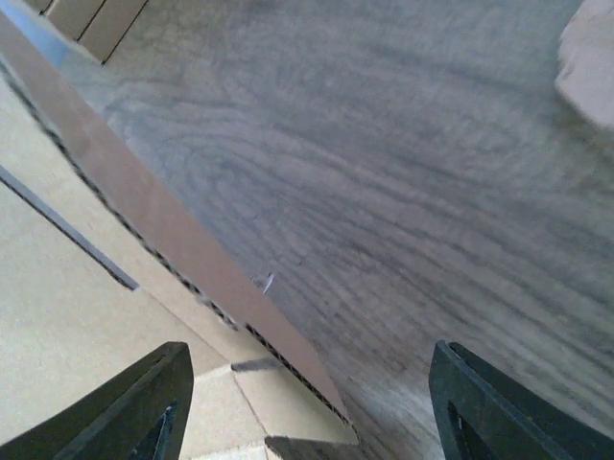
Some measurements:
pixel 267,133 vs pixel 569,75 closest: pixel 569,75
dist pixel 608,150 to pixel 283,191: 14.7 centimeters
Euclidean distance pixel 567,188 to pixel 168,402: 15.3 centimeters
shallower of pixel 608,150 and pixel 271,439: pixel 608,150
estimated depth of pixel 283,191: 21.4 centimeters
